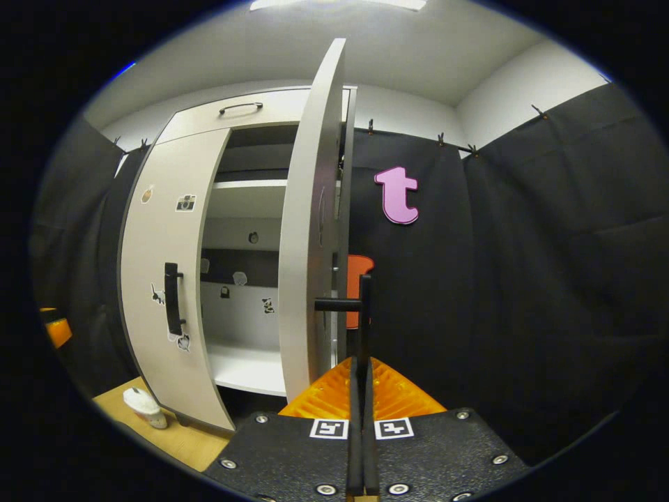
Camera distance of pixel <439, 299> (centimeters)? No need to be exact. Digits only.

77

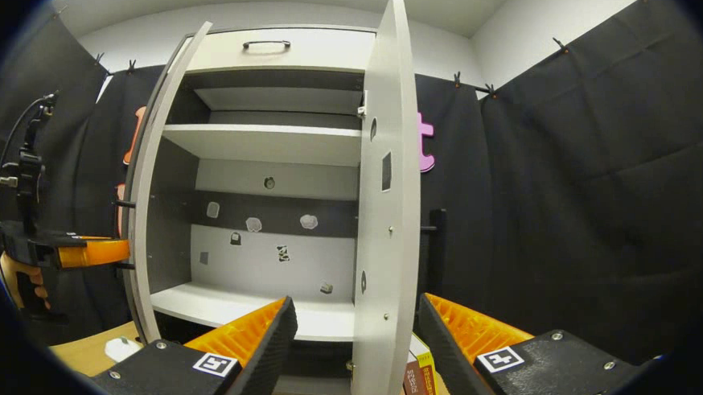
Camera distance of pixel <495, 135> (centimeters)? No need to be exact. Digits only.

108

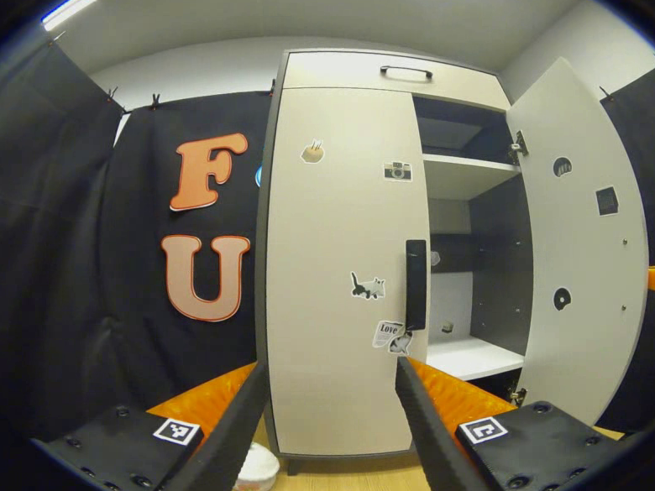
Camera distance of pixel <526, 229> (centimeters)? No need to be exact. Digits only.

44

